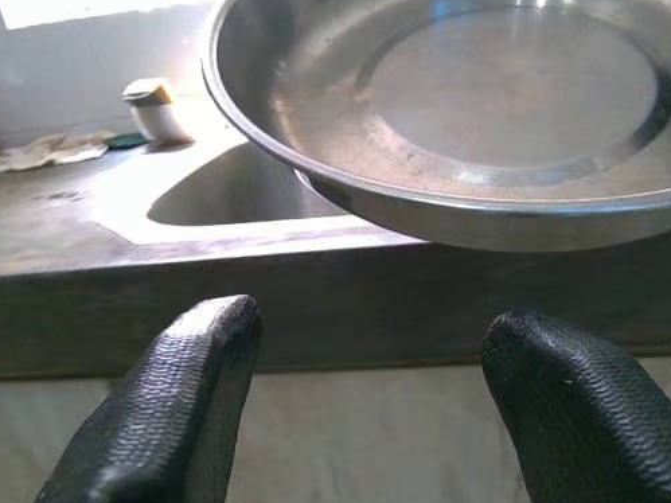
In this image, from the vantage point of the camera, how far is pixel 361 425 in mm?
385

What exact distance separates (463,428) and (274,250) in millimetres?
182

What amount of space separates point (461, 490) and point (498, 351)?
34.5cm

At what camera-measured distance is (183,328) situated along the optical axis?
0.259 ft

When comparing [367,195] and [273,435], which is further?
[273,435]

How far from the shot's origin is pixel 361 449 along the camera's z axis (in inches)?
15.53

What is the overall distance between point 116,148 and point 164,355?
0.833 meters

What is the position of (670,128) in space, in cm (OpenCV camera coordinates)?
(10.0, -3.7, 16.5)

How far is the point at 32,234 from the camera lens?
0.442 meters

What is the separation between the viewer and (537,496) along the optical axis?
81 millimetres

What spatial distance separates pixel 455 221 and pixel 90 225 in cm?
39.6

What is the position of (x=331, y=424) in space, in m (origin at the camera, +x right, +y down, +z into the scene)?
(-0.003, 0.124, 0.387)

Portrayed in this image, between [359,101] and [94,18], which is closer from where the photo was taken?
[359,101]

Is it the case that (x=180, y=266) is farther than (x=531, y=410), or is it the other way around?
(x=180, y=266)

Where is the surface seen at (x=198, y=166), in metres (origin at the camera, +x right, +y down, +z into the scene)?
(-0.155, -0.096, 0.622)

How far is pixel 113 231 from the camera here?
41.2 centimetres

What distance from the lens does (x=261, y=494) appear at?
427 millimetres

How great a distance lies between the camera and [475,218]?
11.0cm

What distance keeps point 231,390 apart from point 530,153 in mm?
123

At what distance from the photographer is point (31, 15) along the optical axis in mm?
895

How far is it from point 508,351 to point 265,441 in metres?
0.343

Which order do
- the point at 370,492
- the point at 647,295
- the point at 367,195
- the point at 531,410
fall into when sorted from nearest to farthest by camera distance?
the point at 531,410 < the point at 367,195 < the point at 647,295 < the point at 370,492

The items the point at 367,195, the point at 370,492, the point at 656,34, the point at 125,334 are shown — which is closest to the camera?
the point at 367,195
